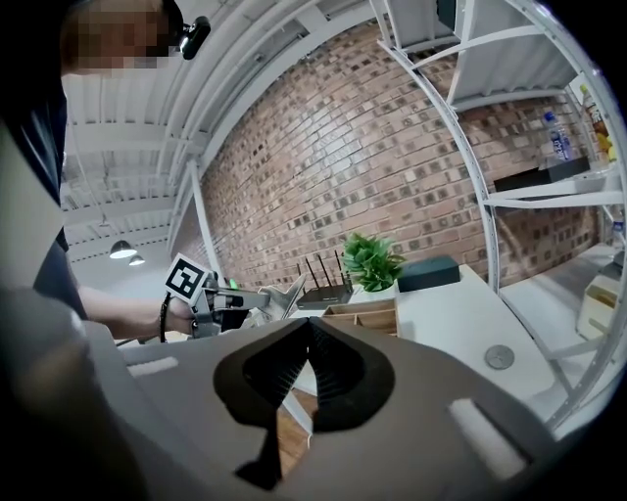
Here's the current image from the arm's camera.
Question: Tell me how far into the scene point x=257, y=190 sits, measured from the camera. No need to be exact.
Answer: ~105 centimeters.

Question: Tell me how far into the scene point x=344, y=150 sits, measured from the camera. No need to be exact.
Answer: ~67 centimeters.

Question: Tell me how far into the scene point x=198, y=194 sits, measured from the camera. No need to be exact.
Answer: ~139 centimeters.

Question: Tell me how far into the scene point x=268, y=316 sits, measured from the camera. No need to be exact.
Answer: ~28 centimeters.

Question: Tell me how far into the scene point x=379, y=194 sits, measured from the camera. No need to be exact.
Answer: ~64 centimeters.

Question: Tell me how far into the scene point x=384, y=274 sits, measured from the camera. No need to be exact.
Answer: ~43 centimeters.

